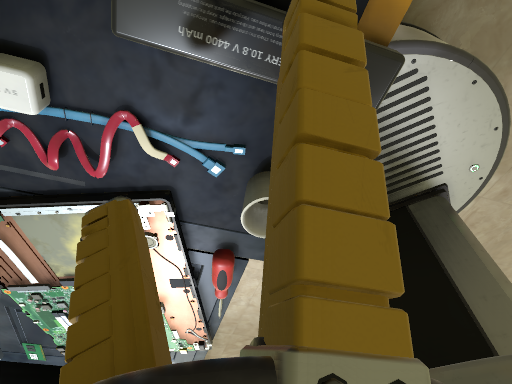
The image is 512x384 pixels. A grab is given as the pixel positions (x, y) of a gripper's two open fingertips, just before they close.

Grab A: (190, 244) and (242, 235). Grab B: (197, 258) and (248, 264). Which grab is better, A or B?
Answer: B

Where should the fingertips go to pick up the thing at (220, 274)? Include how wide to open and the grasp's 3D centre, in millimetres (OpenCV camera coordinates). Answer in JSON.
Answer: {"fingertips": [[204, 270], [241, 271]], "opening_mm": 48, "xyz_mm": [-43, 103, 394]}

